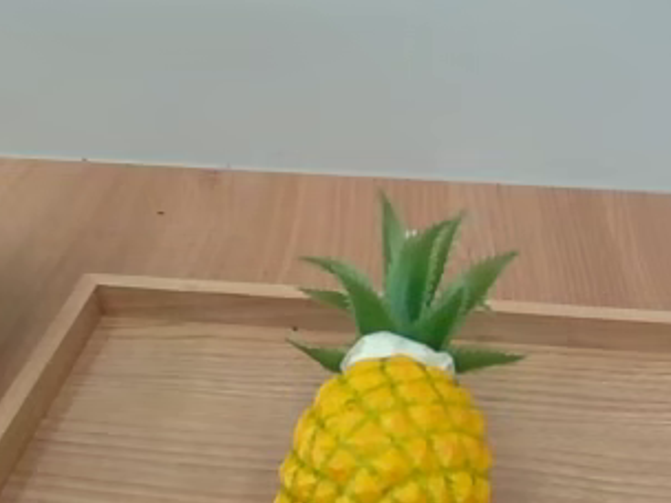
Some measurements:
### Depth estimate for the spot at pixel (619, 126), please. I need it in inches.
17.9 in

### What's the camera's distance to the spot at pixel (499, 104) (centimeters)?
45.7 cm

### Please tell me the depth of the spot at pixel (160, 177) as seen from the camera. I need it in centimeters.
48.5 cm

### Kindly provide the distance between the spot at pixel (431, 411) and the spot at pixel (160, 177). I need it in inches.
11.8 in

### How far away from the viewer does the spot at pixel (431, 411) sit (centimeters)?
22.4 cm

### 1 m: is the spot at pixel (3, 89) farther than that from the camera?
Nope

